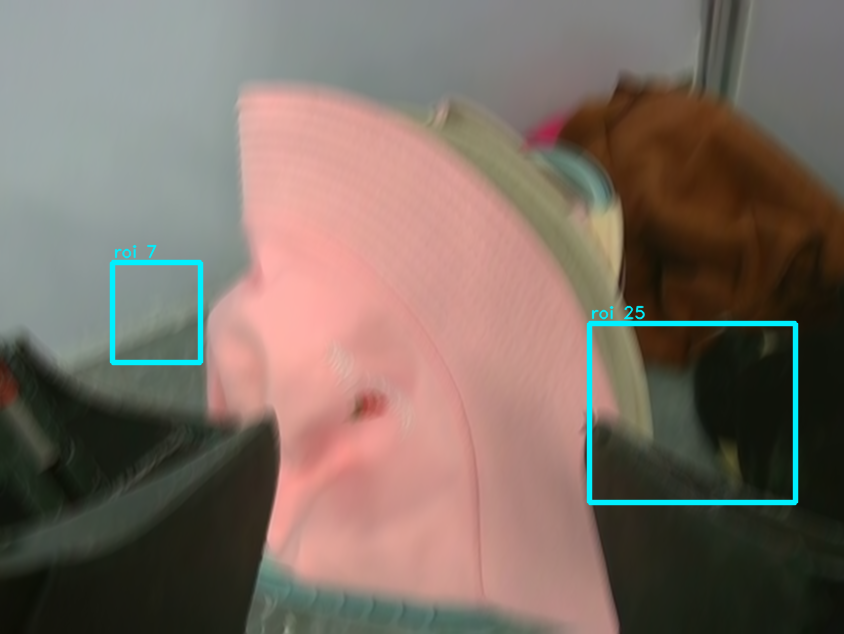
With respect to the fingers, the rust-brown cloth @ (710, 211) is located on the right.
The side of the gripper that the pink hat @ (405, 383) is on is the left.
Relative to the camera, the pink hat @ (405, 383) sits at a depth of 25.4 centimeters.
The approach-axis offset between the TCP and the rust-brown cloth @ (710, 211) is 31.2 centimeters.
